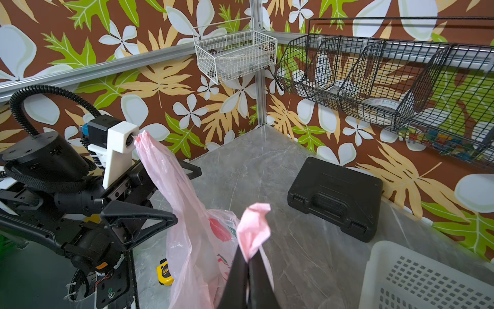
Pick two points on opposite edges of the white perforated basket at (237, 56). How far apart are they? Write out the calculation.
Real span: about 29.7 cm
Edge pixels: (196, 57), (277, 43)
Span in the image = sqrt((277 - 196)^2 + (57 - 43)^2) = 82 px
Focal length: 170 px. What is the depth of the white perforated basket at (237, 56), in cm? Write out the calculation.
Distance = focal length * real span / span in the image = 170 * 29.7 / 82 = 61.6 cm
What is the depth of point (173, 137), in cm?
75.3
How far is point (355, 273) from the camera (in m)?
0.42
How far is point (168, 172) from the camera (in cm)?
21.3
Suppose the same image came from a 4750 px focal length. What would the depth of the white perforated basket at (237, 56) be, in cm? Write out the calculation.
Distance = focal length * real span / span in the image = 4750 * 29.7 / 82 = 1720.4 cm
